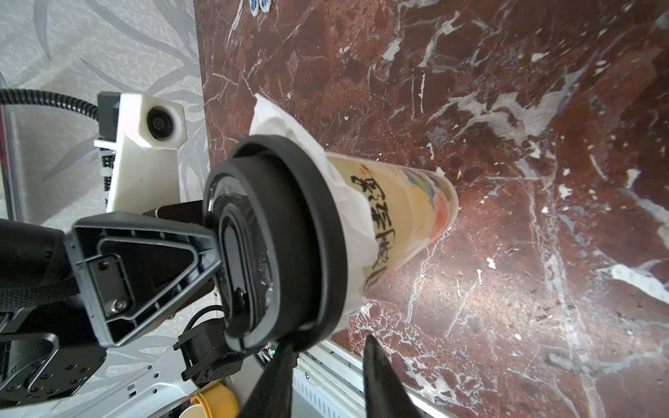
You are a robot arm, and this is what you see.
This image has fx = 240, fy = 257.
- Aligning with the black lid at (270, 211). Lateral correction? Vertical correction? (in centimeters)
= 1.9 to the left, 5.3 up
- Along the approach axis only, how far from the fingertips to the black lid at (270, 211)? (in centimeters) Digits only.
= 0.6
